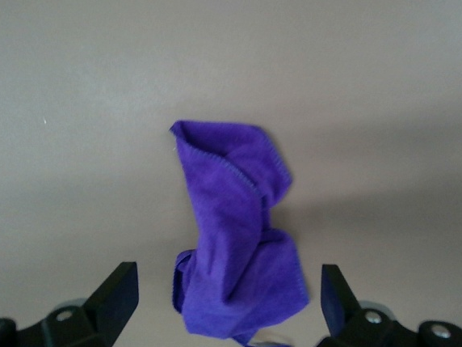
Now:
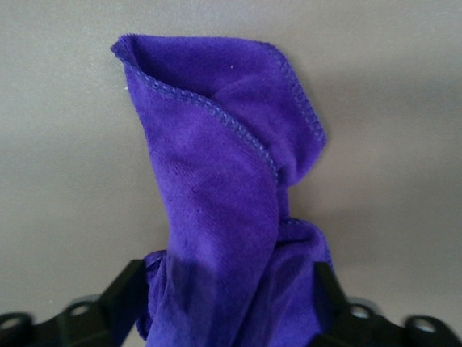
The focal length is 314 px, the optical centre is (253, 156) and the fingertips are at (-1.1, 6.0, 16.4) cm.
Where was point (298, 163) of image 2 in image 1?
[274, 194]
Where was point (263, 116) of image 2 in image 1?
[254, 167]
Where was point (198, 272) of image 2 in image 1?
[217, 252]
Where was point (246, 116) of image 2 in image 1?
[244, 167]
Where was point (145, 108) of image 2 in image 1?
[187, 162]
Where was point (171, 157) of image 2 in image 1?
[201, 189]
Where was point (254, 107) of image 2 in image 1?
[249, 162]
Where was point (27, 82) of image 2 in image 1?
[114, 145]
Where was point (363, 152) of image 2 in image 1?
[314, 187]
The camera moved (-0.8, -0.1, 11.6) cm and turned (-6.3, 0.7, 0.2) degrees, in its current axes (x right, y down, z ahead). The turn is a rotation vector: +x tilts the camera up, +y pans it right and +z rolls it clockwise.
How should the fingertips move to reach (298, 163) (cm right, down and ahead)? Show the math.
Match in image 1: (274, 194)
Lens distortion: small
Corrected for the turn = (274, 194) rotated by (6.3, -0.7, -0.2) degrees = (270, 159)
Disparity in x = 270 - 298 = -28 px
Pixels from centre = 270 - 253 = 17 px
Depth = (focal length · move right - pixels from centre · move ahead) / disparity = (314 · (-0.8) - 17 · 11.6) / (-28) = (-251.2 - 197.2) / (-28) = -448.4 / (-28) = 16.0 cm
Right of the camera = (x - centre x) · depth / focal length = (298 - 253) · 16.0 / 314 = 2.3 cm
Down from the camera = (y - centre y) · depth / focal length = (163 - 156) · 16.0 / 314 = 0.4 cm
From the fingertips = (right, down, depth) - fingertips = (2.3, 0.4, 16.0) - (-1.1, 6.0, 16.4) = (3.4, -5.6, -0.4) cm
Is that point where the fingertips would close? no
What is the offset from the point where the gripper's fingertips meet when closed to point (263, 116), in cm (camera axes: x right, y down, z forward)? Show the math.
Match in image 1: (254, 167)
Lens distortion: small, but the point shifts too little to triangulate reliably
Estimated depth ≈ 15.2 cm
Right of the camera = (x - centre x) · depth / focal length = (263 - 253) · 15.2 / 314 = 0.5 cm
Down from the camera = (y - centre y) · depth / focal length = (116 - 156) · 15.2 / 314 = -1.9 cm
From the fingertips = (right, down, depth) - fingertips = (0.5, -1.9, 15.2) - (-1.1, 6.0, 16.4) = (1.6, -7.9, -1.2) cm
Is that point where the fingertips would close? no
